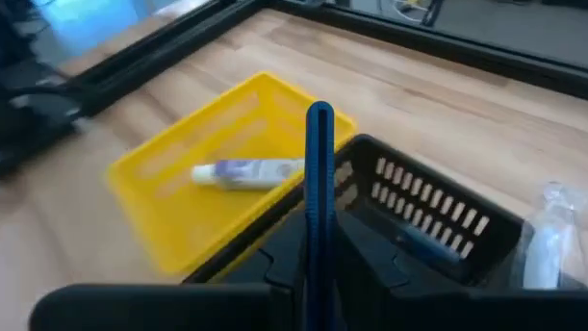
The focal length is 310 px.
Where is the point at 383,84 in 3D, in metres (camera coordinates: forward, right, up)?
(0.324, 0.092, 0.084)

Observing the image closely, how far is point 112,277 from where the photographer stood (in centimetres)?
23.4

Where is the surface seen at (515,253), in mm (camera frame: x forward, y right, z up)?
(145, 104, -41)

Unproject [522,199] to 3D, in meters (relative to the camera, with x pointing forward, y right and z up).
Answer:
(0.220, 0.162, -0.024)

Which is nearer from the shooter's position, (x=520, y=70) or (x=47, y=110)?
(x=520, y=70)

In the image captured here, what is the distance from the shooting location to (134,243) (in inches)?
9.84

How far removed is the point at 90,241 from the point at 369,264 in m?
0.27

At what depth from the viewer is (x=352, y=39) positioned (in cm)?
38.6

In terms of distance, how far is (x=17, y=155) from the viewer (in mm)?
323

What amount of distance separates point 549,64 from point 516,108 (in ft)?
0.17

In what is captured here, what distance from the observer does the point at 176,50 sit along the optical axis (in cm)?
41.7

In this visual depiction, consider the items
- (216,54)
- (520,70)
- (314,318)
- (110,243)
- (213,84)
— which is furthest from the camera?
(216,54)

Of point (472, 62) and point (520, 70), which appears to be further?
point (472, 62)

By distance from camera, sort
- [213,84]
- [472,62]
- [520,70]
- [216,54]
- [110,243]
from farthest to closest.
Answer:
1. [216,54]
2. [213,84]
3. [472,62]
4. [520,70]
5. [110,243]

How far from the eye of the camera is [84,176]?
310 millimetres

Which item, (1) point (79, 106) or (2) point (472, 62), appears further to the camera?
(1) point (79, 106)

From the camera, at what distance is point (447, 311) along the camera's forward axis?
0.04 meters

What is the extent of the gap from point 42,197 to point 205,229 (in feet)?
0.61

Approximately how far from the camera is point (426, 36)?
13.26 inches

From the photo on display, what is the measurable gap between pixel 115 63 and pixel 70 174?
17.0 centimetres

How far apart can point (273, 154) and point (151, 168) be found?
4.01 inches

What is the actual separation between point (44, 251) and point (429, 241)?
30.3cm

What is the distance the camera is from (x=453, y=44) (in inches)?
12.59
